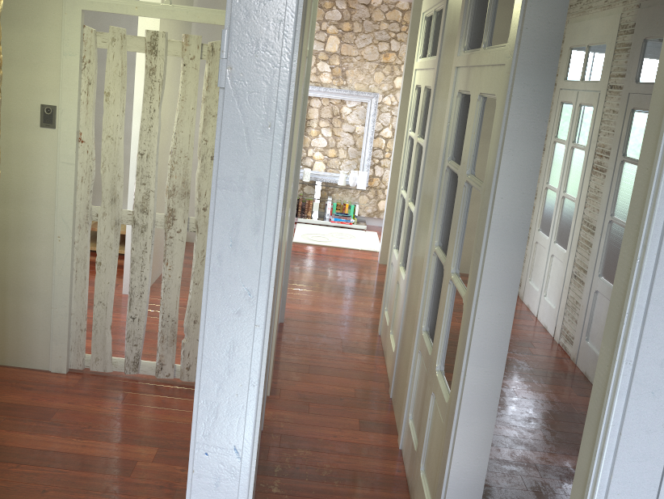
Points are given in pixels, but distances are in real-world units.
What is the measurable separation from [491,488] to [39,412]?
246cm

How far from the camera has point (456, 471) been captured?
2761mm

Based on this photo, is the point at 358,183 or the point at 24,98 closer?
the point at 24,98

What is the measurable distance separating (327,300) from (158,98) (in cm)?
290

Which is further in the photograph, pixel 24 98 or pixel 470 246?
pixel 470 246

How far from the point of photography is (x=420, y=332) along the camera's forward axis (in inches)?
150

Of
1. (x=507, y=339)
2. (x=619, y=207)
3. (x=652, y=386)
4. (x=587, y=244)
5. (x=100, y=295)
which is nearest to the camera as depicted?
(x=652, y=386)

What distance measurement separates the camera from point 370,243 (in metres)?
8.77

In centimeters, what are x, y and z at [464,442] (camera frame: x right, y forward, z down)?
(50, 273, 72)

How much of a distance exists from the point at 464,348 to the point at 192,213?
5548 mm

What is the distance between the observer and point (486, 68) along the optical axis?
2869mm

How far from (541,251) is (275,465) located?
156 inches

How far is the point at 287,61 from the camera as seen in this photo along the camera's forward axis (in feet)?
4.10

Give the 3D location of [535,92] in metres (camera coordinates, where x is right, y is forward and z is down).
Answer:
(0.69, 2.42, -0.53)

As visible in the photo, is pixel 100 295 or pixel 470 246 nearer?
pixel 100 295

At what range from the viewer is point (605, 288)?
5.23 meters

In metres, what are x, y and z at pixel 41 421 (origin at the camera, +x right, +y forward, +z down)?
(-1.56, 3.83, 0.92)

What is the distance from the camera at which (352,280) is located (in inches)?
283

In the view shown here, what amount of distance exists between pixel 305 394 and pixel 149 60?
2.24m

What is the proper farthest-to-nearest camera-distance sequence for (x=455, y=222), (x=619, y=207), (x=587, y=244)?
(x=587, y=244), (x=619, y=207), (x=455, y=222)

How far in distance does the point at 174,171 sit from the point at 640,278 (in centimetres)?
323

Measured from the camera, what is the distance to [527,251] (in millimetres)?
7167

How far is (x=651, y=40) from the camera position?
490 cm
